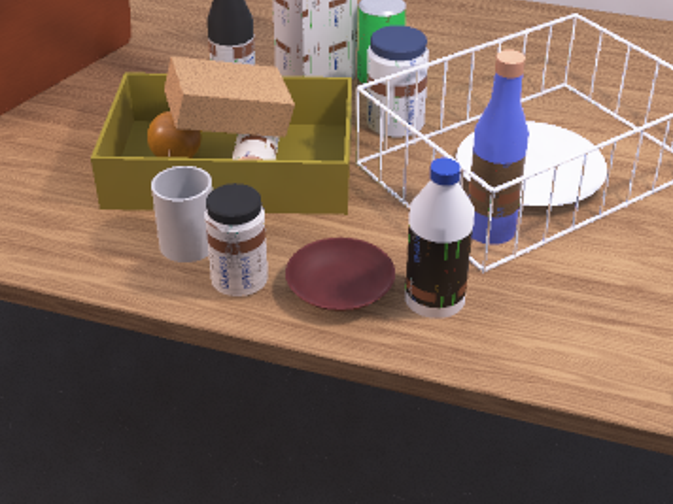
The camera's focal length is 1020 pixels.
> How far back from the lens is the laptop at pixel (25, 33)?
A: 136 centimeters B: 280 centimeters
A
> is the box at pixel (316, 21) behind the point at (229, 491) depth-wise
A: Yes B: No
B
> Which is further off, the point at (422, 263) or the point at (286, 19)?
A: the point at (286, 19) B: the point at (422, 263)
A
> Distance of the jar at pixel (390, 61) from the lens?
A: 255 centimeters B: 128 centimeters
B
